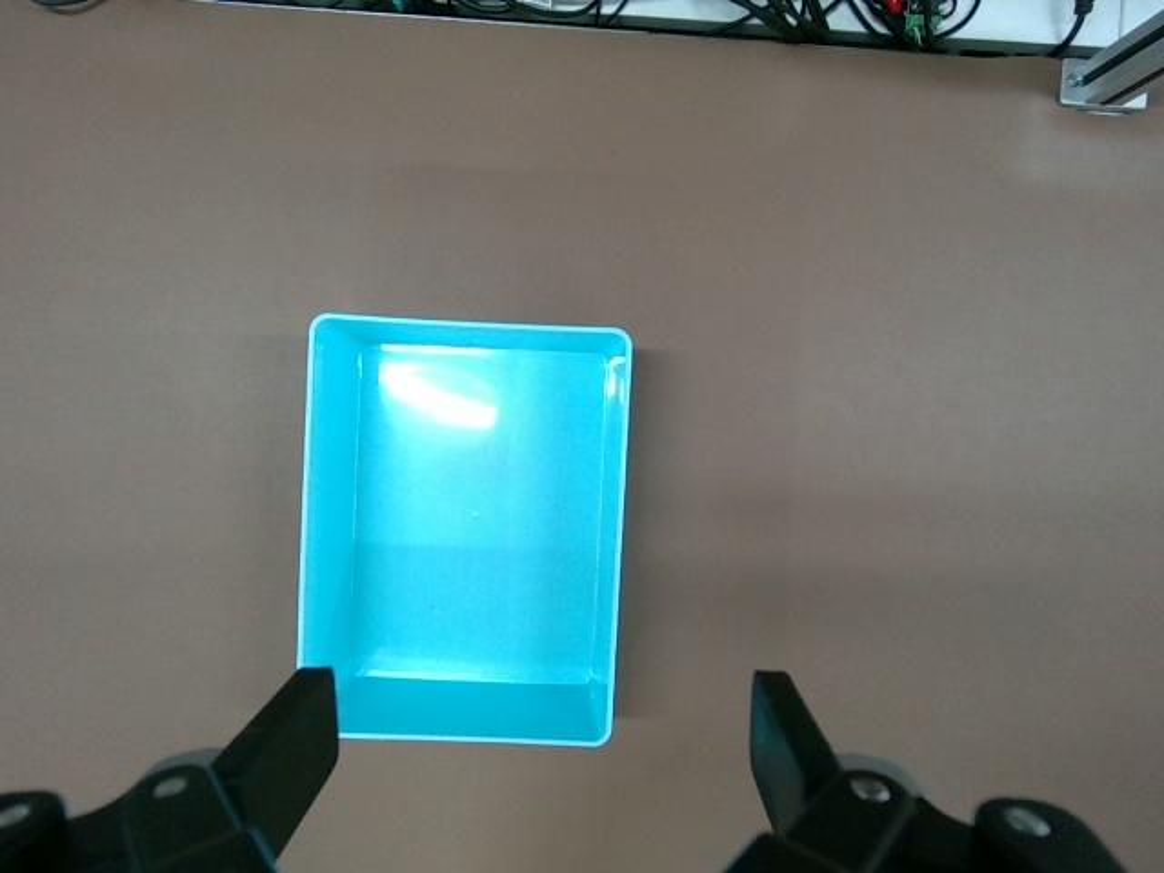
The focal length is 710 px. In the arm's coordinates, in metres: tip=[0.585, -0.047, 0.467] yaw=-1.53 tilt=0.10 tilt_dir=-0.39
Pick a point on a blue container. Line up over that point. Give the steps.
Blue container: pixel (612, 526)
Where the gripper would land: (555, 517)
Offset right in the image: about 0.047 m
Offset up in the image: about -0.004 m
Image right, in the arm's axes = (cos(yaw), sin(yaw)) = (cos(-1.53), sin(-1.53)) = (0.041, -0.999)
Image up, in the arm's axes = (-sin(yaw), cos(yaw)) = (0.999, 0.041)
Move = offset right * image right + offset up * image up = 0.047 * (0.041, -0.999) + (-0.004) * (0.999, 0.041) = (-0.002, -0.047) m
New position = tip + move = (0.585, -0.047) + (-0.002, -0.047) = (0.583, -0.094) m
Distance to move = sqrt((-0.002)^2 + (-0.047)^2) = 0.047 m
Lined up already (within 0.02 m)? 0.047 >= 0.02, so no
